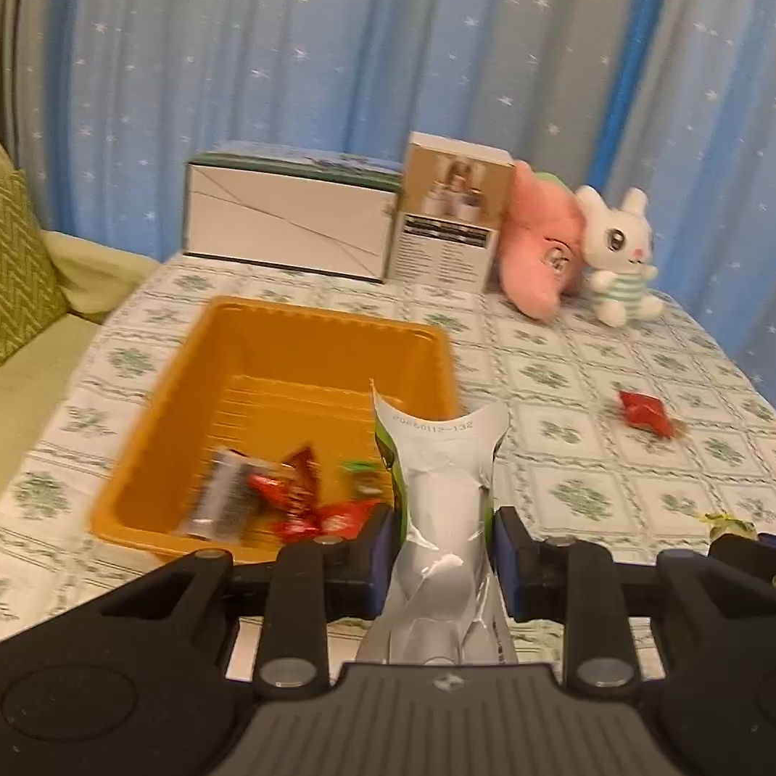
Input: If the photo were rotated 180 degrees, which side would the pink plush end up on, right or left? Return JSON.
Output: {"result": "left"}
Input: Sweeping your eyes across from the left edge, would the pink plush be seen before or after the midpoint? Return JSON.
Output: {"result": "after"}
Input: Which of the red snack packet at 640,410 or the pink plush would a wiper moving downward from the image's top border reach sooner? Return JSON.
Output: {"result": "the pink plush"}
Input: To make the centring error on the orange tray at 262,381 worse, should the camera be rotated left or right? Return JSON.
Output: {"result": "right"}
